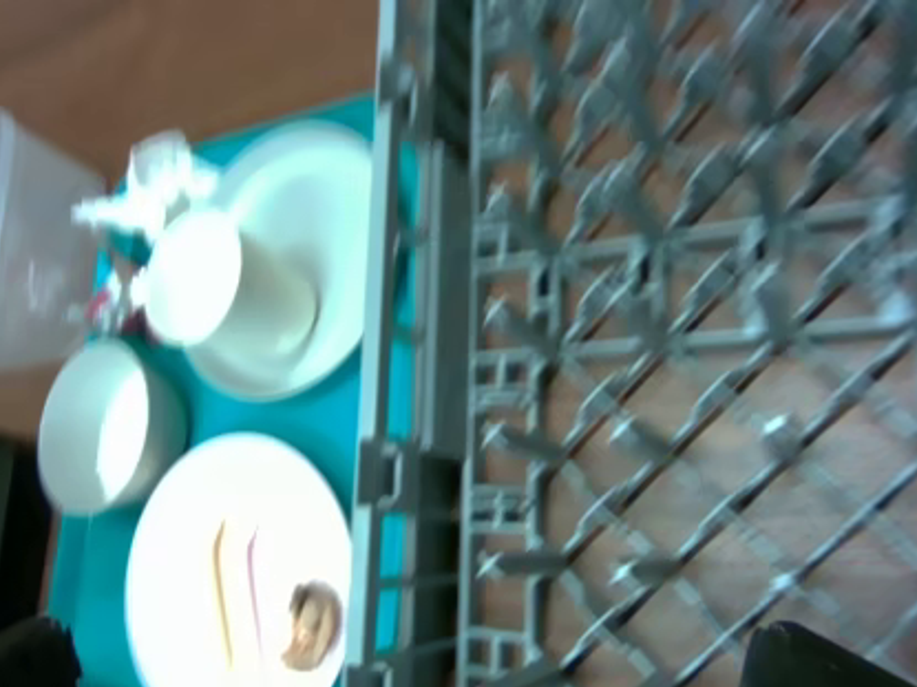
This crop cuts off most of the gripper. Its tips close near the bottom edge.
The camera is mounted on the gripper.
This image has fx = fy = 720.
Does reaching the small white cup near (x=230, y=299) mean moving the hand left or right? left
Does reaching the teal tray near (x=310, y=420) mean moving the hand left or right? left
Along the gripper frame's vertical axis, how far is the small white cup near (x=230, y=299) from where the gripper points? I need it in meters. down 0.043
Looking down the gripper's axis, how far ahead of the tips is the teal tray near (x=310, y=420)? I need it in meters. 0.337
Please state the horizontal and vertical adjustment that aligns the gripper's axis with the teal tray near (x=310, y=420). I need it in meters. left 0.065 and down 0.134
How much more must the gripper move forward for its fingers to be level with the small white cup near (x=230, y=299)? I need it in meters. 0.301
